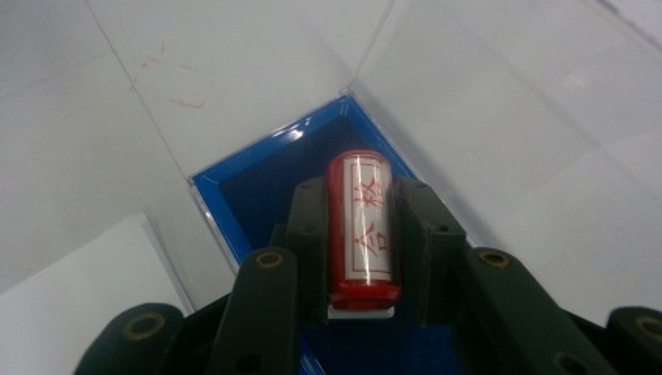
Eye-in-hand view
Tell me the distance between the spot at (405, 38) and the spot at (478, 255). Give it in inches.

6.5 inches

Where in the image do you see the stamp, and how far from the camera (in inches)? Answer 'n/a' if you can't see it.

(361, 227), 3.5 inches

